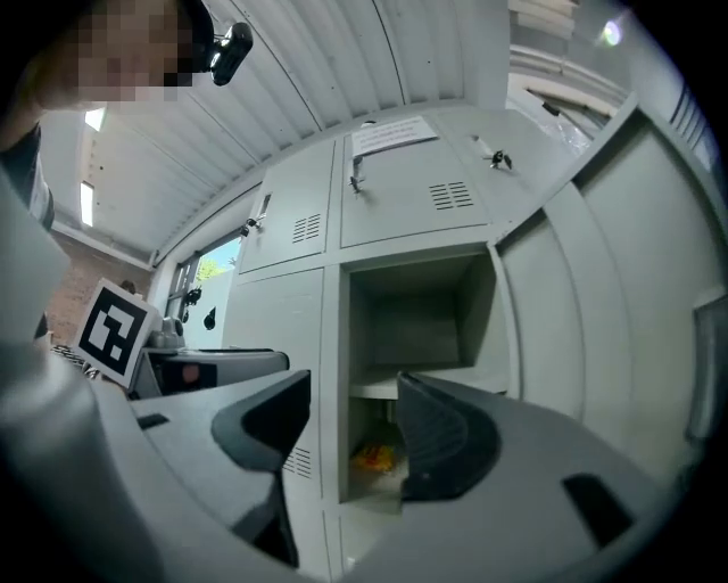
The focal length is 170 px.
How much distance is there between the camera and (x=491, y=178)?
9.31 inches

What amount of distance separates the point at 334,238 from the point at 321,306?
0.131 metres

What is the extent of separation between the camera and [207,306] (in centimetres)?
170.9

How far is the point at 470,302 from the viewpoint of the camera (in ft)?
1.267

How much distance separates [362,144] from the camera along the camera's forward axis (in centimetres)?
38.2

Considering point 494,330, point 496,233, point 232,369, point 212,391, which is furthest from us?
point 494,330

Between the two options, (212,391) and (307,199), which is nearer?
(212,391)

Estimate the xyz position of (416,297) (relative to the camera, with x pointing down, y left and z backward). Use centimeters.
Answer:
(2.3, -23.3, -62.3)

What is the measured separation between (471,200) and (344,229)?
0.769 ft

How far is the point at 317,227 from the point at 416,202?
0.199 metres

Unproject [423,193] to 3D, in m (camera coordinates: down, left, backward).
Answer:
(-0.180, -0.126, -0.277)

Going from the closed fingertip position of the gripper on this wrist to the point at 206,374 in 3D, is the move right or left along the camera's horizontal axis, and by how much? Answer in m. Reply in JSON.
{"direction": "left", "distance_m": 0.107}

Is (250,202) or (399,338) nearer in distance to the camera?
(399,338)

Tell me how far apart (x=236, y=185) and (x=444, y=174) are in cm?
208.9

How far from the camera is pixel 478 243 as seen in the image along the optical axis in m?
0.223

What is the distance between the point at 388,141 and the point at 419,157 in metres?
0.112

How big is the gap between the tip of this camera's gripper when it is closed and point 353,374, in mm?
204

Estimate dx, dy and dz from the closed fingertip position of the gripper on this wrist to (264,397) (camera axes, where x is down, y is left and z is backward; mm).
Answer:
(-12, 28, 51)

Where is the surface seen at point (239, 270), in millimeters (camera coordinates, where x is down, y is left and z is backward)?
(-56, 302, -402)

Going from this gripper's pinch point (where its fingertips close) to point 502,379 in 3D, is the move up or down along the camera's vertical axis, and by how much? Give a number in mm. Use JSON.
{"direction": "down", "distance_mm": 80}

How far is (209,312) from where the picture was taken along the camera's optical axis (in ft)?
5.403

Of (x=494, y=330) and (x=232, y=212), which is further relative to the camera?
(x=232, y=212)

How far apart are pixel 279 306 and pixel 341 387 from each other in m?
0.187

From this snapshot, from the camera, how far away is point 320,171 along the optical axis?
404 millimetres

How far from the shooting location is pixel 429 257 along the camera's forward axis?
0.264 m

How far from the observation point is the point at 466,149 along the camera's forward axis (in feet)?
0.887

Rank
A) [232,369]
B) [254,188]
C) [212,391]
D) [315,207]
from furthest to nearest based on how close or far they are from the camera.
[254,188] > [315,207] > [232,369] > [212,391]
